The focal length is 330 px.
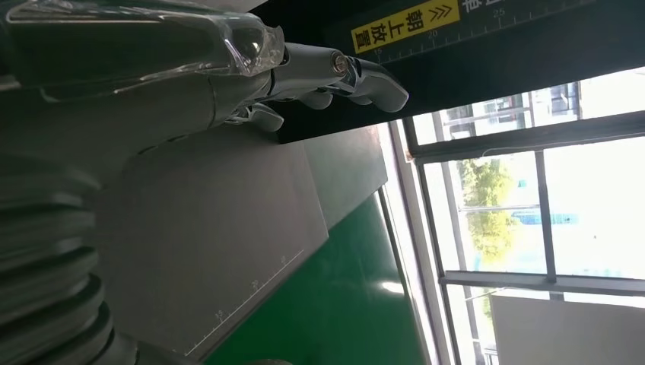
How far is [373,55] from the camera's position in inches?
10.32
